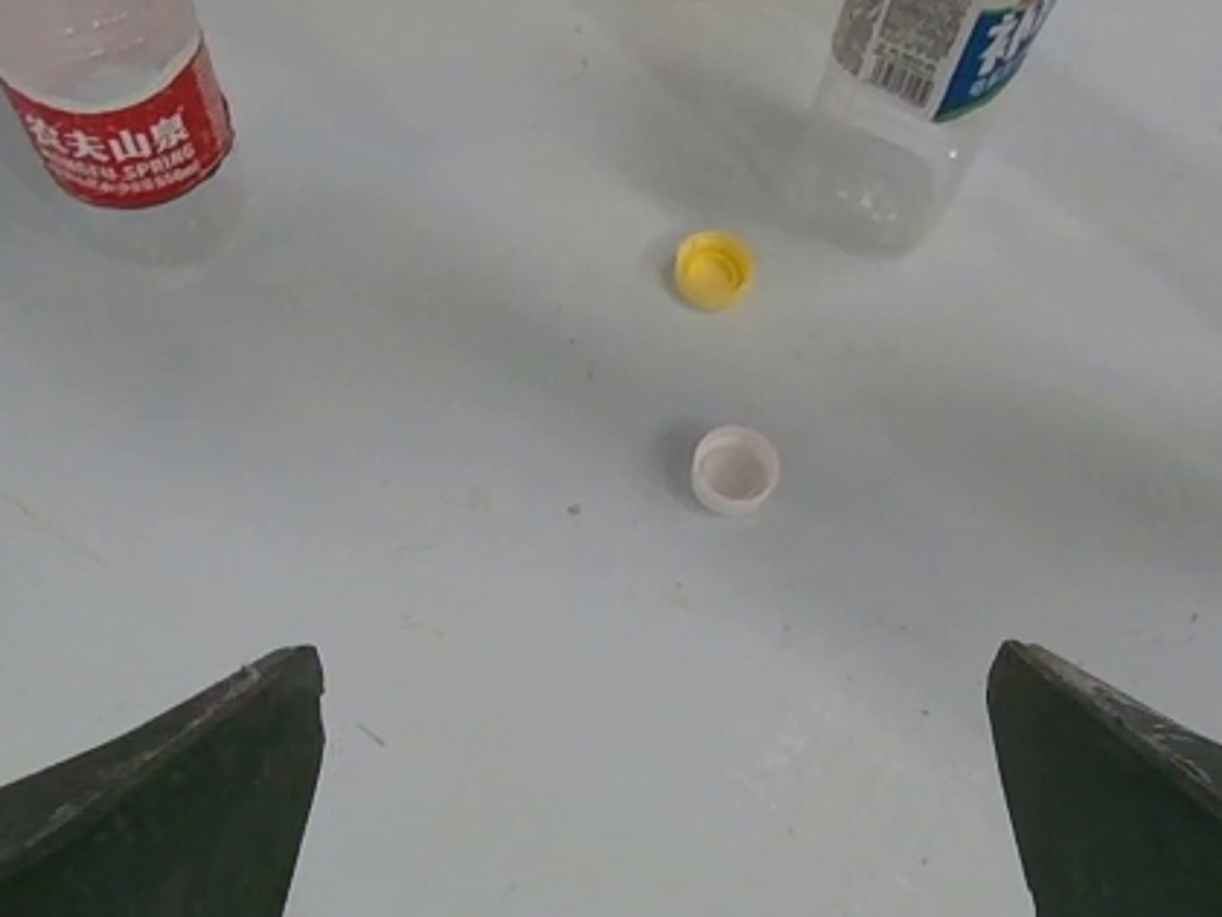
1. Which direction, left or right as seen in the image, should the white cap near [734, 458] be nudged to get it closer to the red-white label near [141, 152]?
A. left B. right
A.
2. To keep the round yellow cap near [714, 269] from colliding with the red-white label near [141, 152], which sideways direction in the image should it not be moved, left or right?
A. left B. right
A.
3. Sorting by position in the frame with the highest in the image listed first, which of the white cap near [734, 458] or the red-white label near [141, 152] comes first?
A. the white cap B. the red-white label
B.
